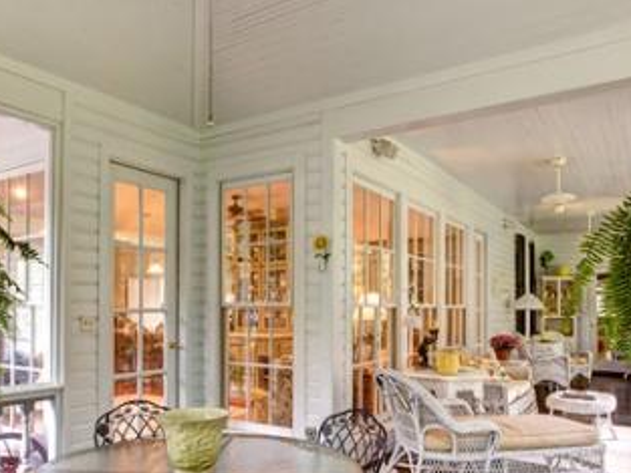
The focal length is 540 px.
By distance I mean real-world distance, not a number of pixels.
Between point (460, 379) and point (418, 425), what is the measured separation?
41.6 inches

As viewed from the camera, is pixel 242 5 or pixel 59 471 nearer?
pixel 59 471

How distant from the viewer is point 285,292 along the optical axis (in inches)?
170

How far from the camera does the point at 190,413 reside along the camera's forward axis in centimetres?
191

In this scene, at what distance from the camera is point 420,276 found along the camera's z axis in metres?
6.01

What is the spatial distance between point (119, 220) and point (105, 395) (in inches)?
51.8

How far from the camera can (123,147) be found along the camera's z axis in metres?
4.05

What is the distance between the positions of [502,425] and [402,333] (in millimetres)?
1635

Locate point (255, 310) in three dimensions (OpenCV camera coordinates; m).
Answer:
(-0.51, 0.64, 4.43)

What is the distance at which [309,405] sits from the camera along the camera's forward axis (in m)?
4.00

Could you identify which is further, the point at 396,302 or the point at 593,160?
the point at 593,160

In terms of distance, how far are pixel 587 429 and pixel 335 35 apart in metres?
3.25

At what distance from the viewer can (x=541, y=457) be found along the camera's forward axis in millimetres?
3684

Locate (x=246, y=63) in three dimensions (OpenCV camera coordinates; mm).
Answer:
(-517, -1246, 4106)

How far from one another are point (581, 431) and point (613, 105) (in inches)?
111

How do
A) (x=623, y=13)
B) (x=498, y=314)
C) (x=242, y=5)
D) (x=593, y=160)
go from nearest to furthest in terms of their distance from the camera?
(x=623, y=13) → (x=242, y=5) → (x=593, y=160) → (x=498, y=314)

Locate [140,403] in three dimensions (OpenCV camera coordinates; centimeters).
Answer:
(-102, 98, 297)

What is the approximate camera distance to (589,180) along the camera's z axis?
749 centimetres

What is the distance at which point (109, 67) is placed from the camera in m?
3.77

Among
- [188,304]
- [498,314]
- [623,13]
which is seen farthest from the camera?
[498,314]

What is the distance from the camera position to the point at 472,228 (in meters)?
7.55

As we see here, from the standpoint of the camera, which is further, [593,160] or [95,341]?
[593,160]

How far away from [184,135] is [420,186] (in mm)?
2624
